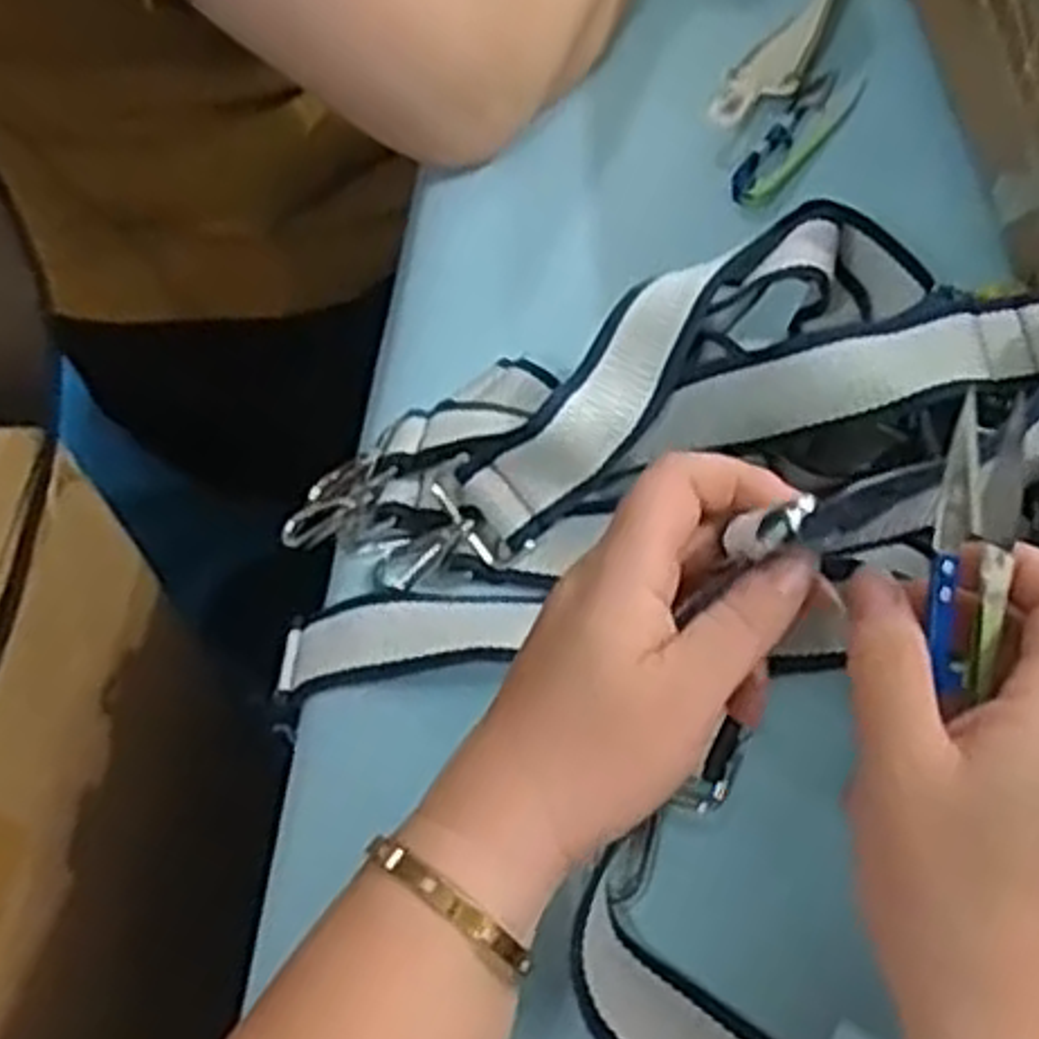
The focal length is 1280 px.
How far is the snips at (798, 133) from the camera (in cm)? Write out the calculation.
Endpoints: (858, 75), (738, 204)
True span: about 8.9 cm
Apparent span = sqrt((858 - 738)^2 + (204 - 75)^2) = 176 px
Distance from the camera = focal length * true span / apparent span = 1280 * 8.9 / 176 = 64.7 cm
